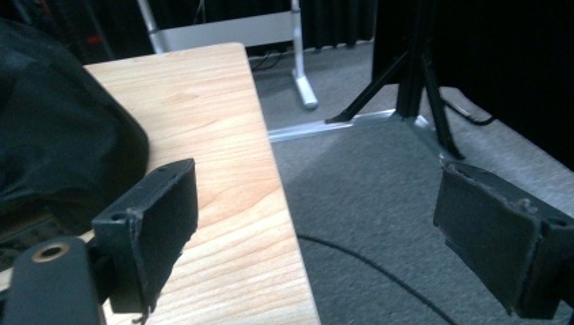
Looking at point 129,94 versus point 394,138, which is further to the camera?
point 394,138

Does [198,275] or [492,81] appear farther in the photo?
[492,81]

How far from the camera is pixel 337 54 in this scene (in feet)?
6.793

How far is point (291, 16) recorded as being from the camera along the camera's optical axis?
1.599 m

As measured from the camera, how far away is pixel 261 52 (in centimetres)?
212.2

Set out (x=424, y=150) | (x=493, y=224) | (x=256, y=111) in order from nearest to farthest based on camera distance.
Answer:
(x=493, y=224) → (x=256, y=111) → (x=424, y=150)

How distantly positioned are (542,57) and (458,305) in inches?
24.99

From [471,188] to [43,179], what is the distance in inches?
7.38

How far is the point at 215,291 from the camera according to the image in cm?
14.0

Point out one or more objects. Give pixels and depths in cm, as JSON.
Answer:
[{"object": "black cloth", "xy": [61, 136], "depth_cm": 16.0}]

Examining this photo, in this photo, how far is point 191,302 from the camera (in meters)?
0.137

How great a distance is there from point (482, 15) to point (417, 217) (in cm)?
63.1

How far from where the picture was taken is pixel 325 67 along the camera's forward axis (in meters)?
1.921

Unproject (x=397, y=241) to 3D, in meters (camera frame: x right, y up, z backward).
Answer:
(0.317, -0.228, -0.840)

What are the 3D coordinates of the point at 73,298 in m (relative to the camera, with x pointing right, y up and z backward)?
(-0.034, -0.022, -0.047)

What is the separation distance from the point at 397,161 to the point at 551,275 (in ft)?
3.648

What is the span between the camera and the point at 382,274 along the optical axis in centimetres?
77.1

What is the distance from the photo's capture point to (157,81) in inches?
14.33
